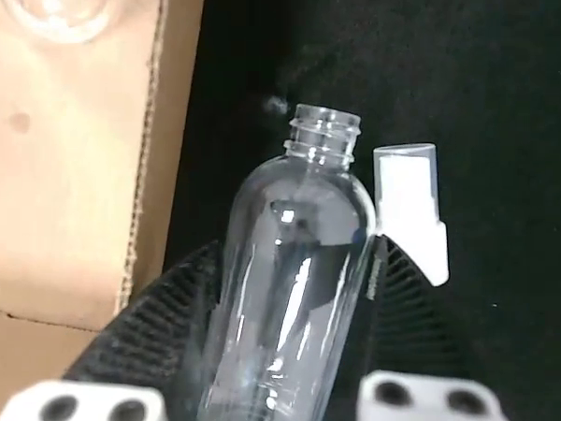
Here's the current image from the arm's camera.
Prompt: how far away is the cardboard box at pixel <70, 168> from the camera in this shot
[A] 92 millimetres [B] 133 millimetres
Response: [B]

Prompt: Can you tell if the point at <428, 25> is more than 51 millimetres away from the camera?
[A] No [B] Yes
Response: [B]

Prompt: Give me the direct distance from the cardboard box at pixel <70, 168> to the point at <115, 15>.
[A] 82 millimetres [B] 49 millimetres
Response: [B]

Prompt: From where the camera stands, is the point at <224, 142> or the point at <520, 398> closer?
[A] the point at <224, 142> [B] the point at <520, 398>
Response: [A]

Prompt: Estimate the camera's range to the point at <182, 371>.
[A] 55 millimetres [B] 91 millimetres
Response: [B]

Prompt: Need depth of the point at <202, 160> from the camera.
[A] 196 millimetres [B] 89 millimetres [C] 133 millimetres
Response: [C]

